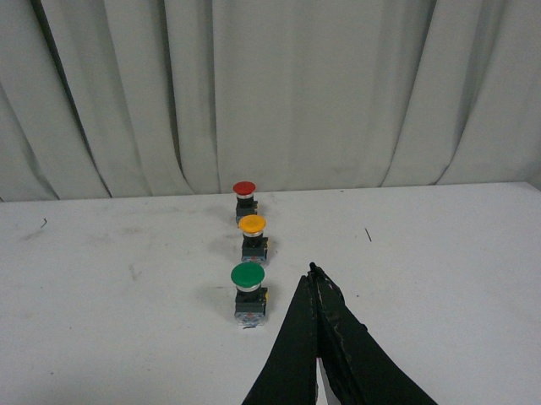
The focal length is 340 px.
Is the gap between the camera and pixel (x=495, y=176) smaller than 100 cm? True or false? True.
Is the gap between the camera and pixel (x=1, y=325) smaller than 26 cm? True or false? False.
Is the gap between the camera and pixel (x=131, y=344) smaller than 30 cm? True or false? False.
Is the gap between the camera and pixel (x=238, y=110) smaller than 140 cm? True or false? True.
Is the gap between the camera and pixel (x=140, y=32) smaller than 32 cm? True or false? False.
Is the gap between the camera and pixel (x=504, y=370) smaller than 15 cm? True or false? False.
